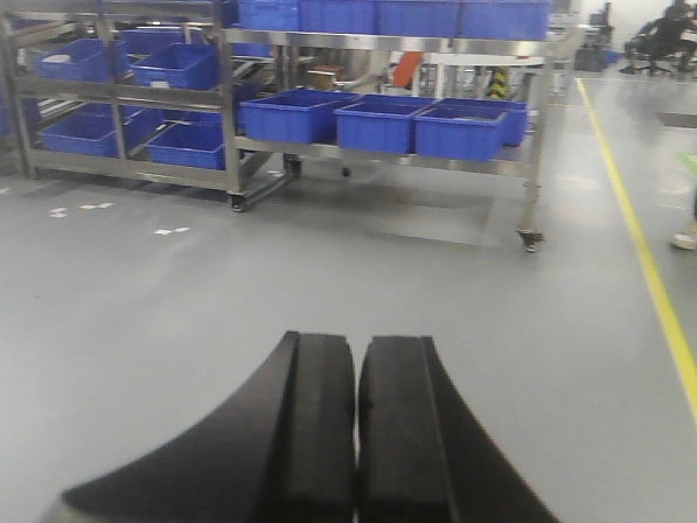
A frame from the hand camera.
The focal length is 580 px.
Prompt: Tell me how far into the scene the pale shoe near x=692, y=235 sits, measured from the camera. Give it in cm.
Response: Approx. 262 cm.

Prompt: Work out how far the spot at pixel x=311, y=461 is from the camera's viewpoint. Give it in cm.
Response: Approx. 9 cm.

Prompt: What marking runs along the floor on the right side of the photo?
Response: A long yellow line runs along the floor.

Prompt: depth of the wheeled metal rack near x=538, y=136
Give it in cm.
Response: Approx. 236 cm.

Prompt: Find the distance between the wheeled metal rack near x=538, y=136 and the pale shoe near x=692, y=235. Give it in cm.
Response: Approx. 89 cm.

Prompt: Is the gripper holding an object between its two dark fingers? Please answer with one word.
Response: No

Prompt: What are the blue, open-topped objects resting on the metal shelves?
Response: They are blue storage bins.

